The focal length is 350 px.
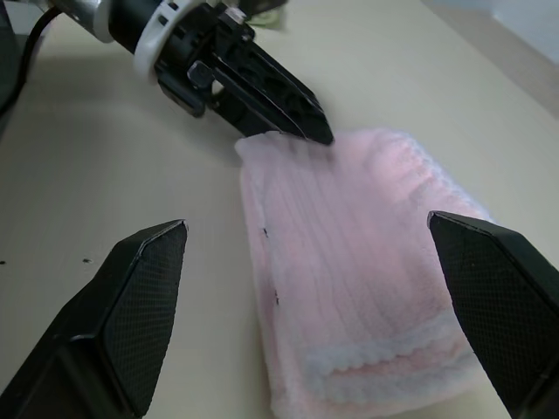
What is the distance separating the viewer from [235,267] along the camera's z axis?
0.183 m

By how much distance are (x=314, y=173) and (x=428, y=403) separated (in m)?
0.144

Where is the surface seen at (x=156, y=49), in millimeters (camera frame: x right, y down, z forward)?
(-66, -89, 190)

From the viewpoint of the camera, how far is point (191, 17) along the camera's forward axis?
19.1cm

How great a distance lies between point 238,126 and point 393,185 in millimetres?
113

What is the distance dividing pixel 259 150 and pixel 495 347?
0.602ft

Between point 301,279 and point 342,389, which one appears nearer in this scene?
point 342,389

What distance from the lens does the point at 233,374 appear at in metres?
0.148

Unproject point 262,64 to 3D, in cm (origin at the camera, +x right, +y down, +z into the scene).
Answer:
(-0.8, -8.6, 20.3)

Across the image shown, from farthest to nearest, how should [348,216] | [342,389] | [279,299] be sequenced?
[348,216]
[279,299]
[342,389]

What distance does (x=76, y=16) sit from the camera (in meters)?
0.200

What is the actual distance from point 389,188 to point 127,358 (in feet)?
0.668

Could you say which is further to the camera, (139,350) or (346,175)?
(346,175)

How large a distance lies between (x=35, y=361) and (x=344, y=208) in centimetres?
18.5

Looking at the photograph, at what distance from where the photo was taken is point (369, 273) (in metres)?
0.182

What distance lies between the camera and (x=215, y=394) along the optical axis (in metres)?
0.141

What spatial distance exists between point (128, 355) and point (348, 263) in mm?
140

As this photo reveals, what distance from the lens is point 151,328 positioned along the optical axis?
0.073 metres

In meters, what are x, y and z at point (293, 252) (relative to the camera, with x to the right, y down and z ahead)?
(0.010, 0.024, 0.190)

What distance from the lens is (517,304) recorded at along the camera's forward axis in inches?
2.56

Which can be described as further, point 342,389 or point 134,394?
point 342,389

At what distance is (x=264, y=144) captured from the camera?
236 millimetres

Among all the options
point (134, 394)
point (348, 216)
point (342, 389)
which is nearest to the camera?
point (134, 394)
